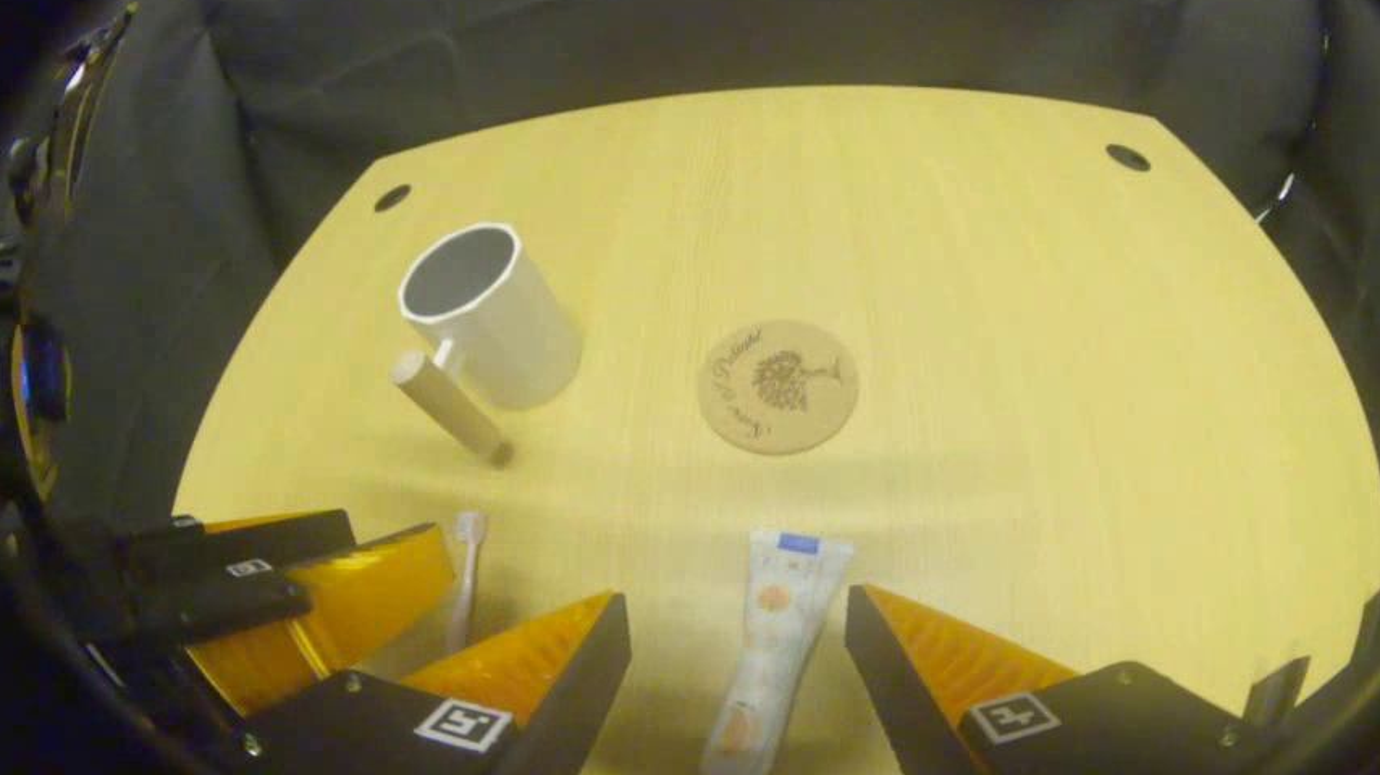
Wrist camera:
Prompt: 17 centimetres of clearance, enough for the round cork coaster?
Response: yep

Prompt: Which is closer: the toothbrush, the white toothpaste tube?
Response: the white toothpaste tube

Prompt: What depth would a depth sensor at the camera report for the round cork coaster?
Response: 31.7 centimetres

